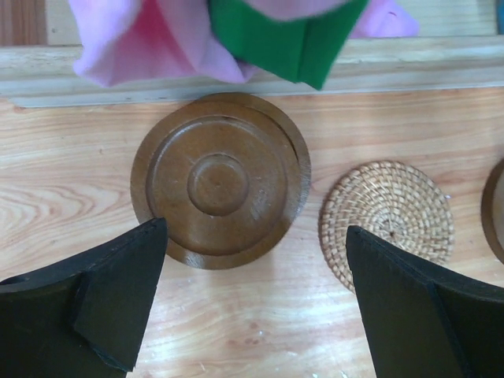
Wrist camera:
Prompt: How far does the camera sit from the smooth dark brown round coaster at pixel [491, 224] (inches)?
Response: 9.5 in

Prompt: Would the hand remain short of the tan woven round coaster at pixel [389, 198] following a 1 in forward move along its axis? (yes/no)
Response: yes

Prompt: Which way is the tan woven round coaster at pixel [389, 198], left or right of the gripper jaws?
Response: right

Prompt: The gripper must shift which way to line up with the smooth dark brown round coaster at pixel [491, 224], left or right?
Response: right

